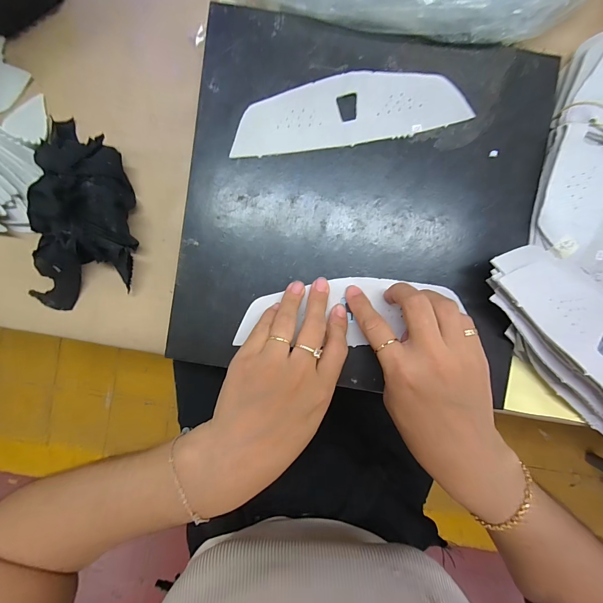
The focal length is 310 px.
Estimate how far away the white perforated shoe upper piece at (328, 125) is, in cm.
26.2
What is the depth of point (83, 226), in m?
0.232
